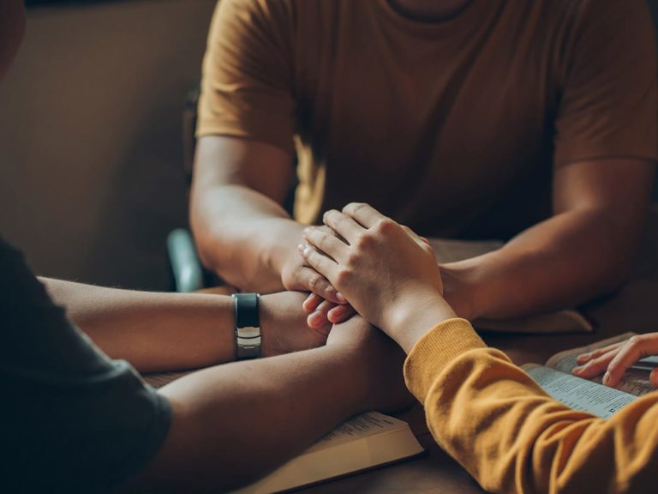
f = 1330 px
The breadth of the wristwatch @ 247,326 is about 0.03 metres.
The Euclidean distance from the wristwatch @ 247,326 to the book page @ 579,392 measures 0.37 metres.
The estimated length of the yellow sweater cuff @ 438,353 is 0.09 metres.
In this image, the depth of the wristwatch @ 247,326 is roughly 1.49 metres.
